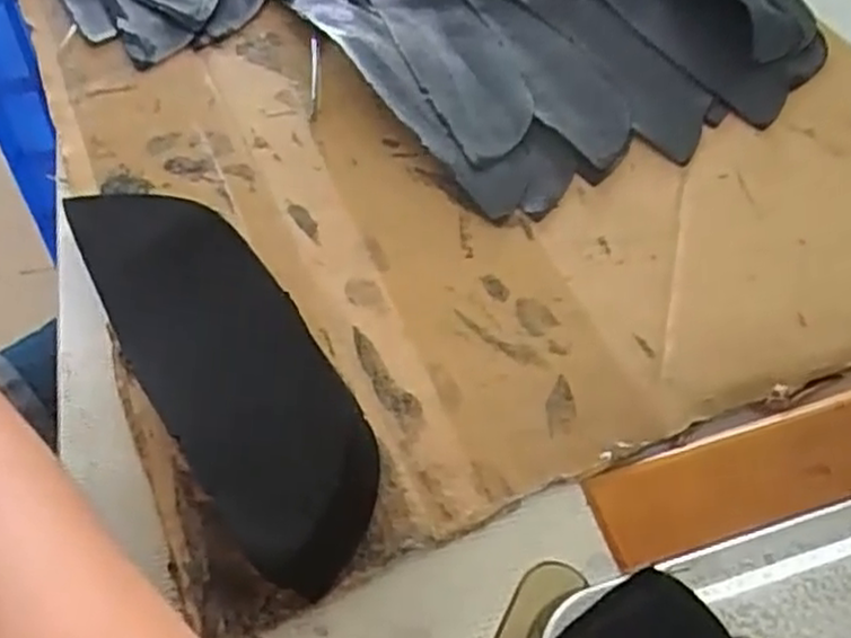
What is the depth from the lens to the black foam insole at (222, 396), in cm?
25.1
